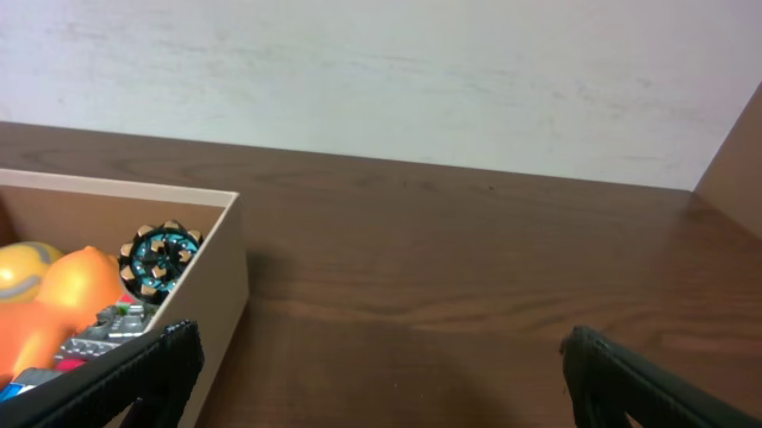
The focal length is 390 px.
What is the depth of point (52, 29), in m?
0.529
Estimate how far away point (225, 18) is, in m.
0.515
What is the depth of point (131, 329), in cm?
20.8
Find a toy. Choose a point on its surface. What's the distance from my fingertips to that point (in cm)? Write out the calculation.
Where the fingertips would meet: pixel (376, 354), depth: about 9.5 cm
Toy: pixel (160, 251), depth: about 22.4 cm
Forward = object depth - fingertip depth = 22.4 - 9.5 = 12.9 cm
Right of the fingertips: about -12.7 cm
Down from the fingertips: about -1.2 cm
Distance = sqrt(forward^2 + right^2 + down^2) = sqrt(12.9^2 + (-12.7)^2 + (-1.2)^2) = 18.1 cm
